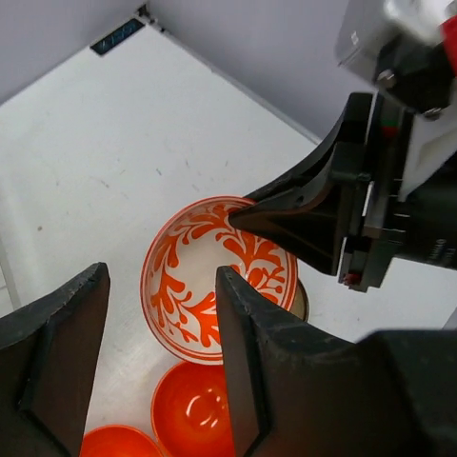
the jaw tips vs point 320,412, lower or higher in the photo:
higher
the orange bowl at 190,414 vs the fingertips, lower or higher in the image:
lower
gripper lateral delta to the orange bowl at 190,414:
right 1.0 in
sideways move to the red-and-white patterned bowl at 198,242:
right 0.9 in
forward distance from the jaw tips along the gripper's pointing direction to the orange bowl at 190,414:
1.0 in
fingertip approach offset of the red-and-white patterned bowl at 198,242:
3.6 in
